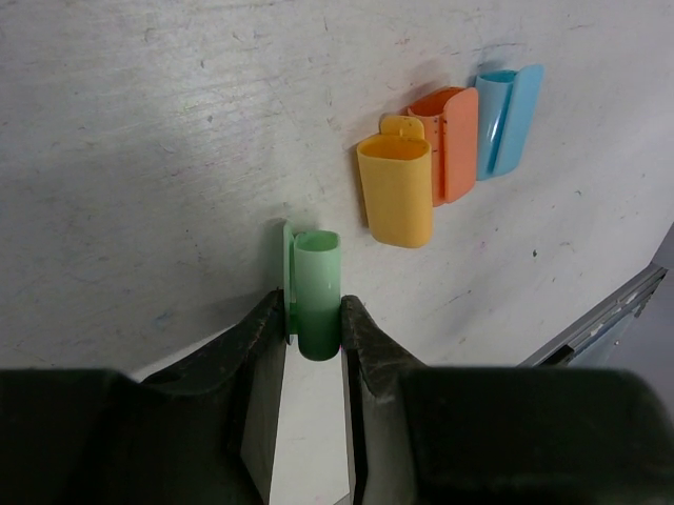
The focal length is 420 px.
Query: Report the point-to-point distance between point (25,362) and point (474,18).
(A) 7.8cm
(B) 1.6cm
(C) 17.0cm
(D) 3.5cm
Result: C
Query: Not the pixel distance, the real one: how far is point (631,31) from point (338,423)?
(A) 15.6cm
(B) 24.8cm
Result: B
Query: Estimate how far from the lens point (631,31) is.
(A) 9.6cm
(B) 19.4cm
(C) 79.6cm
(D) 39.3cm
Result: B
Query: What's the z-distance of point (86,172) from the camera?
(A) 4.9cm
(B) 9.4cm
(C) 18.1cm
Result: B
